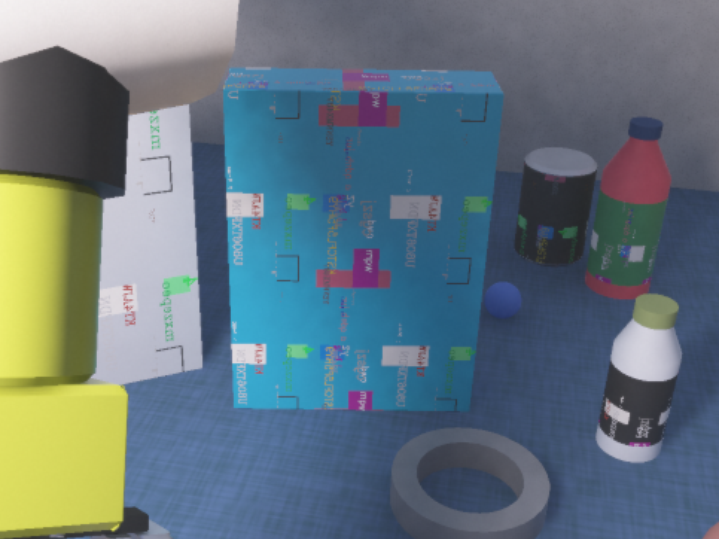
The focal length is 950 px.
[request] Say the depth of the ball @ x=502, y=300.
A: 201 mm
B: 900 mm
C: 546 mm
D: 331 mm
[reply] B
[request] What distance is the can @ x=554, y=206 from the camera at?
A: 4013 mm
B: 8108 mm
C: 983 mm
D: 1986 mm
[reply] C
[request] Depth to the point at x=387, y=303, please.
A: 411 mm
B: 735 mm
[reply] B
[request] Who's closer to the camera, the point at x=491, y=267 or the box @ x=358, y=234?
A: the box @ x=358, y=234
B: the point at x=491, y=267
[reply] A
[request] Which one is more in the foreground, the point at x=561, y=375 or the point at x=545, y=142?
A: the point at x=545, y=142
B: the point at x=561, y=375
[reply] B
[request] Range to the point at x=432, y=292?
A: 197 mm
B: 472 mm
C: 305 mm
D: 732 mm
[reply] D
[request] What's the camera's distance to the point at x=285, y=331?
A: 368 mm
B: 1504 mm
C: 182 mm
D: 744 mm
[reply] D
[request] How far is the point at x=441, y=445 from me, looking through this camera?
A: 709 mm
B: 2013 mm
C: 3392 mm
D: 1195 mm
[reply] A
